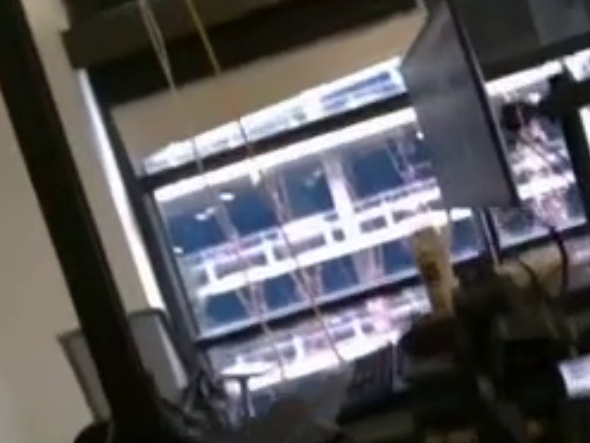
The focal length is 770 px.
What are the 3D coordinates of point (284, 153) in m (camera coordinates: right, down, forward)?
(-0.037, -0.328, 3.907)

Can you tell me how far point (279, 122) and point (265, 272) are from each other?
0.742m

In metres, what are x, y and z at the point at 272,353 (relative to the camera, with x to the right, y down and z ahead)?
(-0.104, 0.670, 3.935)

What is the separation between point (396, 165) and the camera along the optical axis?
3.800m

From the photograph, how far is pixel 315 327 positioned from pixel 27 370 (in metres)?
1.365

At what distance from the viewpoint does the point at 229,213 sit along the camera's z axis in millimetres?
3975

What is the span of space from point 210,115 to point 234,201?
0.430m

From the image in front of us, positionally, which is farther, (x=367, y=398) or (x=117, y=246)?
(x=117, y=246)

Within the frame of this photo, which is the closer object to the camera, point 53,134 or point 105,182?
point 53,134

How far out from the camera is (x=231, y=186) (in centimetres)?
396.5

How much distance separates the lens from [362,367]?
1502 millimetres

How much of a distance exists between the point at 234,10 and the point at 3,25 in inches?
123.86

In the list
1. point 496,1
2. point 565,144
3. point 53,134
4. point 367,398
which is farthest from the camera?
point 496,1

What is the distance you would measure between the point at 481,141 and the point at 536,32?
2700mm

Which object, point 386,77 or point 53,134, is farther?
point 386,77

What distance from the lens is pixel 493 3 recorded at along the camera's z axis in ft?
11.931

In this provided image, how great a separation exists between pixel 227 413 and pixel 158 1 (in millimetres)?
2090

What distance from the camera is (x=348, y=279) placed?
385.5 cm

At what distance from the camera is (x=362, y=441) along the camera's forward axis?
111.0 centimetres

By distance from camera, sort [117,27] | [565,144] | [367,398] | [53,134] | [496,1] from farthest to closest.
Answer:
1. [117,27]
2. [496,1]
3. [565,144]
4. [367,398]
5. [53,134]

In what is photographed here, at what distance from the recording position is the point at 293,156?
3900 mm

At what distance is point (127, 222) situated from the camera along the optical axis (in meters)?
3.971

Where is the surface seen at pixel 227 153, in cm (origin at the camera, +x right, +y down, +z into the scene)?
(-31.5, -32.7, 394.8)
